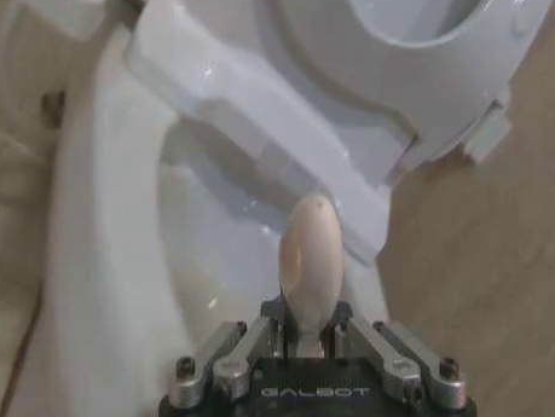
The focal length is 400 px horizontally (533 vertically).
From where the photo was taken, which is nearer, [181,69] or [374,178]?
[181,69]

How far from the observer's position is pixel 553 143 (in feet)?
2.39

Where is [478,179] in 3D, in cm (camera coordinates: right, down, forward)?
(43.6, -4.8, 83.6)

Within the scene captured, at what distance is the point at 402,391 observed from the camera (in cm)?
11.6

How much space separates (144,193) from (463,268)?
27.02 inches

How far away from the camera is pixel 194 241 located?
0.50 m

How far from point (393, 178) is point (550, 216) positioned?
346mm

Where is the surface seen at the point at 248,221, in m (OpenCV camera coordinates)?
(-0.039, 0.012, 0.526)

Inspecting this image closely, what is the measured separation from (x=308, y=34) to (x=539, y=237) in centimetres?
53.0

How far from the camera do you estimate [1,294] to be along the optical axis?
0.66m

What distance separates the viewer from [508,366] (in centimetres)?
65.5

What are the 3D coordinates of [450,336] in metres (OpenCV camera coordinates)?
(0.337, 0.188, 0.761)

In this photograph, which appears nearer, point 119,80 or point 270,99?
point 119,80

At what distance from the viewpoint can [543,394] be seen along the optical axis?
23.58 inches

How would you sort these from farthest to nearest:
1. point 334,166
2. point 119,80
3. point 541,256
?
point 541,256 → point 334,166 → point 119,80

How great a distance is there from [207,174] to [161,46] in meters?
0.13

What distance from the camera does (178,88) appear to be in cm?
41.0

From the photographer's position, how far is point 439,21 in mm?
485

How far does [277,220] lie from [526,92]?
2.101ft

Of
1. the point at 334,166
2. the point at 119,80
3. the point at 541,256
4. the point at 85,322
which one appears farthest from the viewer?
the point at 541,256

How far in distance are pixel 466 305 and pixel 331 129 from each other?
1.422 ft

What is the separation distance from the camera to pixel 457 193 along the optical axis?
2.842 feet

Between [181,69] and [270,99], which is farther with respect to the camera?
[270,99]
